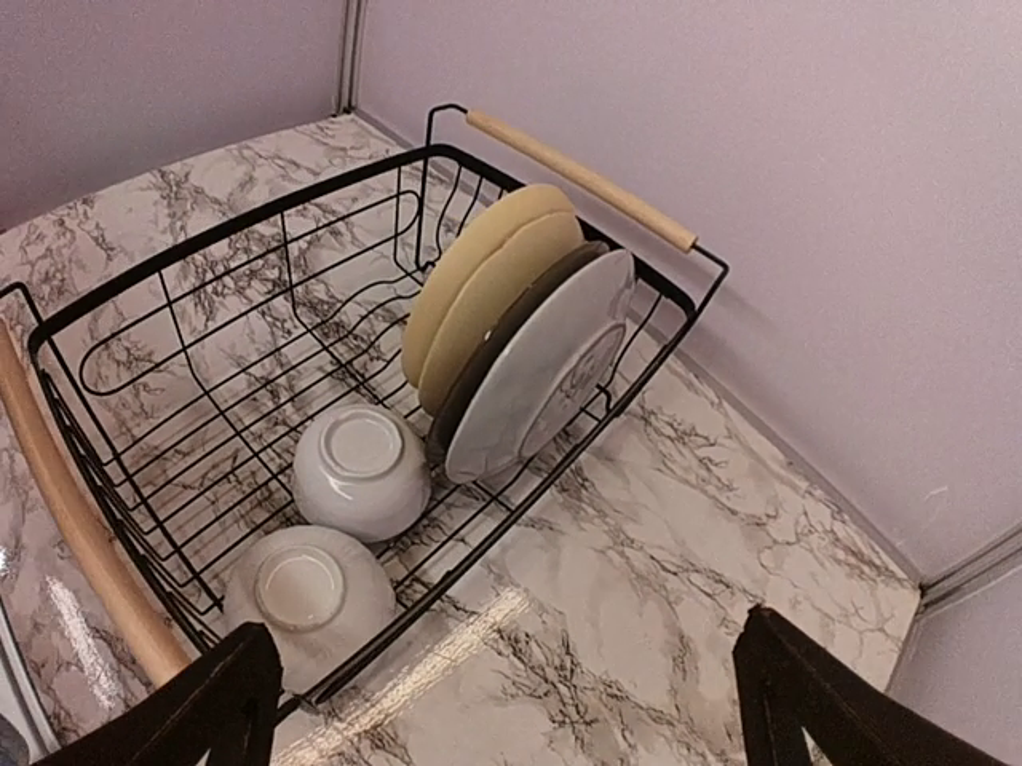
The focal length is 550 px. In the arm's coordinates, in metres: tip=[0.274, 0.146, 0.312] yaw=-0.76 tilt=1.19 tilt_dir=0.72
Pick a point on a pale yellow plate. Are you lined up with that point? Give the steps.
Pale yellow plate: pixel (537, 200)
Where the gripper would land if it went straight down: (402, 738)
Error right in the image ~ 0.046 m
Error up in the image ~ 0.318 m
Image right, in the arm's axes = (cos(yaw), sin(yaw)) = (cos(-0.76), sin(-0.76)) = (0.725, -0.689)
Image up, in the arm's axes = (-sin(yaw), cos(yaw)) = (0.689, 0.725)
Move = error right * image right + error up * image up = 0.046 * (0.725, -0.689) + 0.318 * (0.689, 0.725) = (0.252, 0.199) m
New position = tip + move = (0.274, 0.146) + (0.252, 0.199) = (0.526, 0.345) m
Distance to move = sqrt(0.252**2 + 0.199**2) = 0.321 m
Lined up (within 0.02 m)? 0.321 >= 0.02, so no
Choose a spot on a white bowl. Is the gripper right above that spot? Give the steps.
White bowl: pixel (360, 458)
Where the gripper would land if it went straight down: (402, 738)
Error right in the image ~ -0.048 m
Error up in the image ~ 0.182 m
Image right, in the arm's axes = (cos(yaw), sin(yaw)) = (cos(-0.76), sin(-0.76)) = (0.725, -0.689)
Image up, in the arm's axes = (-sin(yaw), cos(yaw)) = (0.689, 0.725)
Move = error right * image right + error up * image up = -0.048 * (0.725, -0.689) + 0.182 * (0.689, 0.725) = (0.091, 0.165) m
New position = tip + move = (0.274, 0.146) + (0.091, 0.165) = (0.365, 0.311) m
Distance to move = sqrt(0.091**2 + 0.165**2) = 0.188 m
Lined up (within 0.02 m)? 0.188 >= 0.02, so no
